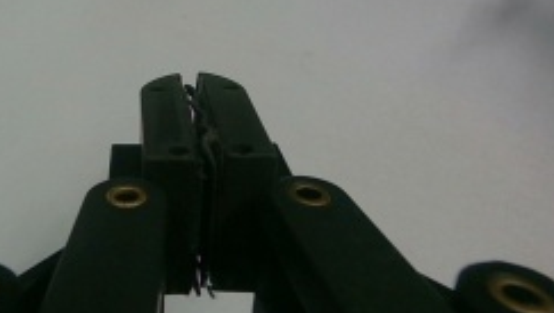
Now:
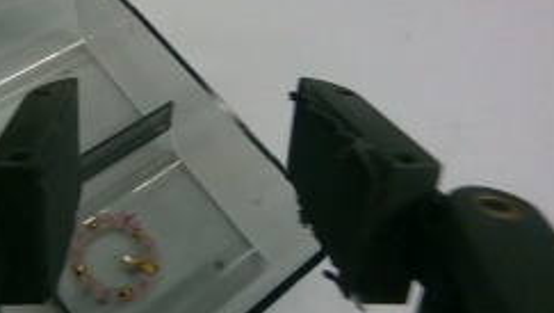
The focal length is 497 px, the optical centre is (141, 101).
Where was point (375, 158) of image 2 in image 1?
on the gripper
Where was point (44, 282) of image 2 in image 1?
on the gripper
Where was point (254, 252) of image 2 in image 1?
out of view
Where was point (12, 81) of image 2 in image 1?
out of view
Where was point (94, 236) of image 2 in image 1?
out of view
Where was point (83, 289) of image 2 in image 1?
out of view
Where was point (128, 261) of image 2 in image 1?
out of view
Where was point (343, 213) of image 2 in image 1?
on the gripper
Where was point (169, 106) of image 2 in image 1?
out of view
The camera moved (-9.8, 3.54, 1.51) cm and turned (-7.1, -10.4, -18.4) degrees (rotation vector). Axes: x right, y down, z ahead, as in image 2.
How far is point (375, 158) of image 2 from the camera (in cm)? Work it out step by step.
Match in image 1: it moves with the camera, so can't triangulate
Depth ≈ 7.5 cm
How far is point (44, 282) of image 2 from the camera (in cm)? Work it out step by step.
Match in image 1: it moves with the camera, so can't triangulate
Depth ≈ 7.7 cm
